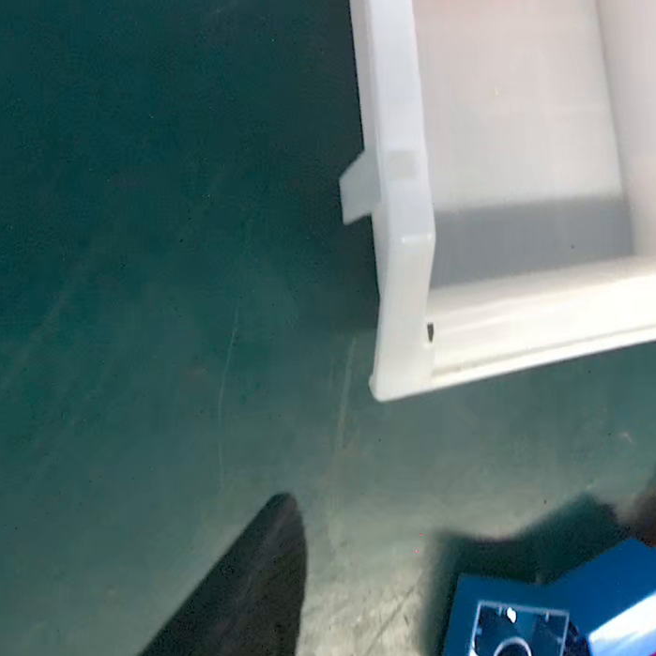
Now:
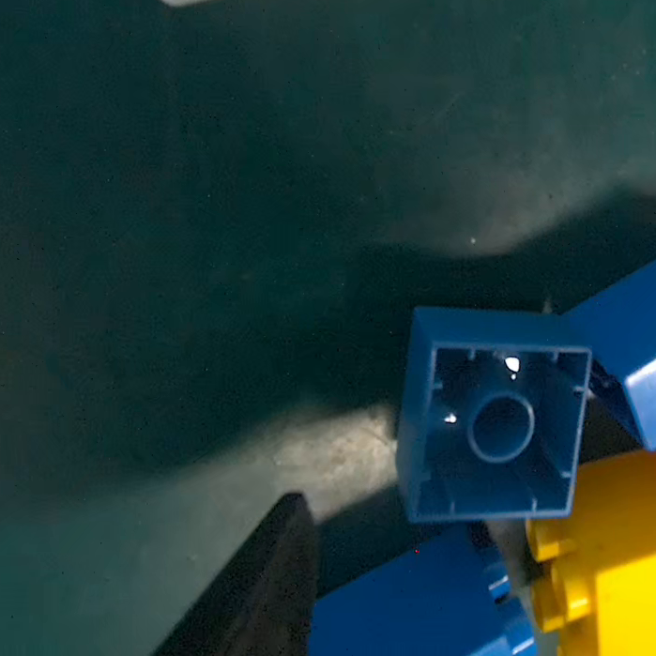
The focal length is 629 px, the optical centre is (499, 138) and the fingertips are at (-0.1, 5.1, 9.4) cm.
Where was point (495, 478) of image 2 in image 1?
out of view
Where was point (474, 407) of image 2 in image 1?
[496, 648]
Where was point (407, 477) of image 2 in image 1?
out of view
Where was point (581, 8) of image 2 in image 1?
[570, 382]
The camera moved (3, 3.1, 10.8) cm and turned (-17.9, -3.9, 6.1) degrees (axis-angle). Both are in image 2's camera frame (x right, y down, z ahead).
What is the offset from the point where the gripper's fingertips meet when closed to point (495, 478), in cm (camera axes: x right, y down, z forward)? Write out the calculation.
Same point in image 1: out of view, so can't triangulate
Depth ≈ 12.0 cm
Right of the camera ≈ -0.1 cm
Down from the camera ≈ 6.0 cm
From the fingertips = (right, down, depth) - fingertips = (-0.1, 6.0, 12.0) - (-0.1, 5.1, 9.4) = (0.0, 0.9, 2.6) cm
Would the fingertips close on that exact spot? no
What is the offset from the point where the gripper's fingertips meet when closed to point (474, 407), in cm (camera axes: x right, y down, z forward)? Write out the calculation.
Same point in image 1: (496, 648)
Lens distortion: small
Corrected for the turn = (496, 648) rotated by (17.9, 3.9, -6.1) degrees = (572, 379)
Shift in x = 572 - 474 = 98 px
Pixels from centre = 572 - 499 = 73 px
Depth = (focal length × move right - pixels from centre × move ahead) / shift = (629 × 3 - 73 × 10.8) / 98 = (1887 - 788.4) / 98 = 1098.6 / 98 = 11.2 cm
Right of the camera ≈ -0.4 cm
Down from the camera ≈ 4.5 cm
From the fingertips = (right, down, depth) - fingertips = (-0.4, 4.5, 11.2) - (-0.1, 5.1, 9.4) = (-0.3, -0.6, 1.8) cm
Would the fingertips close on that exact spot? no
